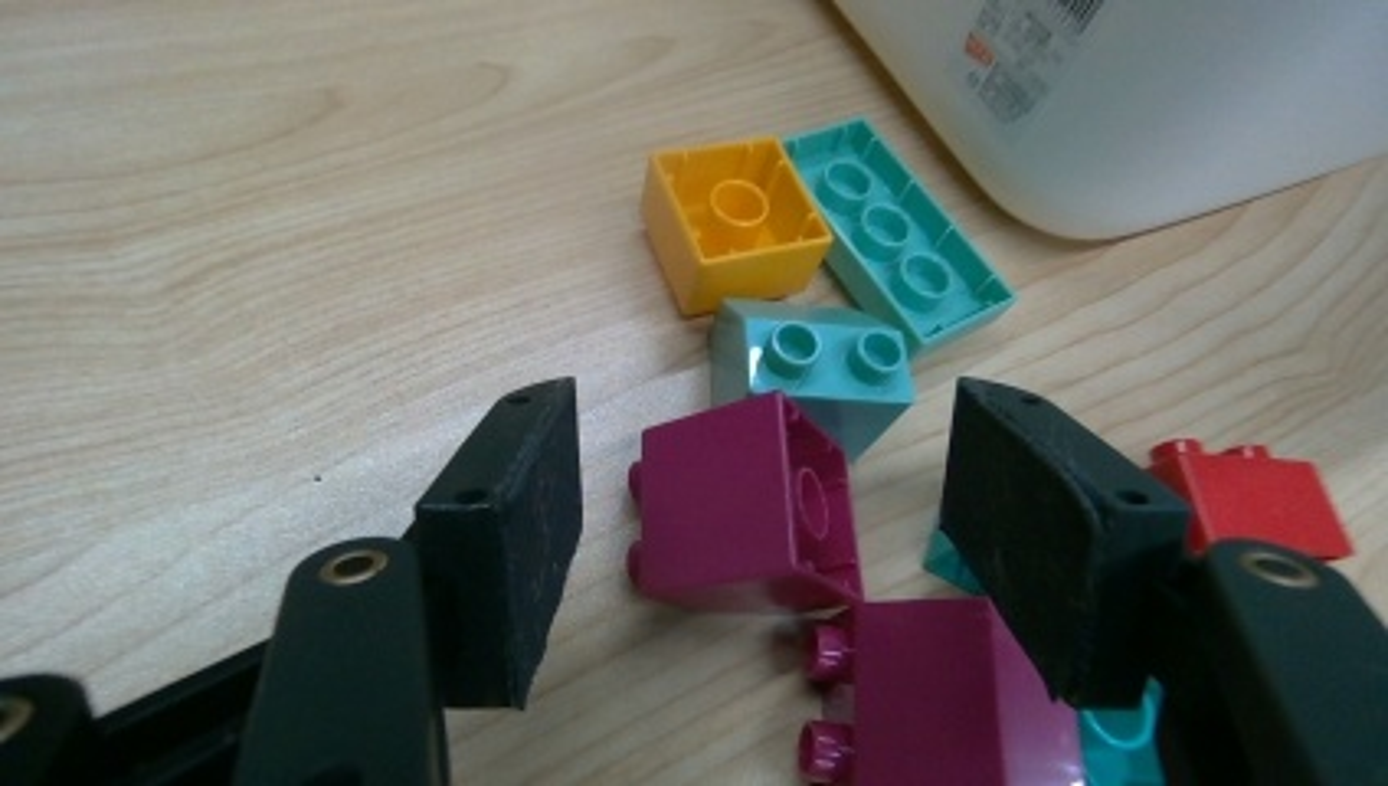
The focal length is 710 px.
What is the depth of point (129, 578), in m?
0.116
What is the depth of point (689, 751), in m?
0.122
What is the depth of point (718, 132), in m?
0.194
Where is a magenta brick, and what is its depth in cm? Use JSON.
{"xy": [744, 548], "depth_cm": 11.3}
